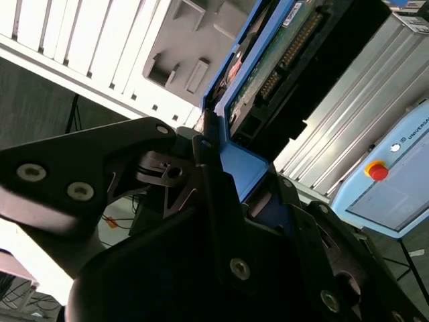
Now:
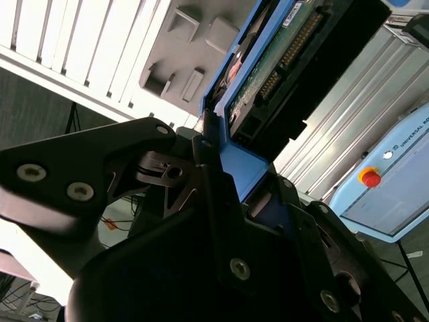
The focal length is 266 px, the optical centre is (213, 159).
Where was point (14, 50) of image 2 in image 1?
[15, 40]
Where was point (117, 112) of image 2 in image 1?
[120, 104]
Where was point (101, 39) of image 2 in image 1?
[104, 28]
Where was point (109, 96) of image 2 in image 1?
[112, 88]
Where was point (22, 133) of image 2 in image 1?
[22, 130]
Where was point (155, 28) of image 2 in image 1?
[159, 17]
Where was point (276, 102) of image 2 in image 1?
moved
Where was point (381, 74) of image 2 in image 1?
[389, 65]
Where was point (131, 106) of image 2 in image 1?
[134, 98]
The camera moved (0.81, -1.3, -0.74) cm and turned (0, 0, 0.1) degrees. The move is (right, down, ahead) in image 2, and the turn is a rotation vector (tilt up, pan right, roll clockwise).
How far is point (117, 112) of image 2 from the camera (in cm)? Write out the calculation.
Match in image 1: (120, 104)
Lens distortion: small
With the camera's turn undone = (120, 104) rotated by (0, 0, -0.1) degrees = (120, 104)
Parallax in y = 104 - 112 = -8 px, too small to triangulate
Depth ≈ 47.5 cm
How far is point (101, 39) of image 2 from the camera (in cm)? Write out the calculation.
Match in image 1: (104, 28)
Lens distortion: small
With the camera's turn undone = (104, 28) rotated by (0, 0, -0.1) degrees = (104, 28)
Parallax in y = 28 - 39 = -11 px
Pixels from centre = 28 - 159 = -131 px
Depth = (focal length * move down - pixels from centre * move ahead) / parallax = (266 * (-1.3) - (-131) * (-0.74)) / (-11) = (-345.8 - 96.94) / (-11) = -442.74 / (-11) = 40.2 cm
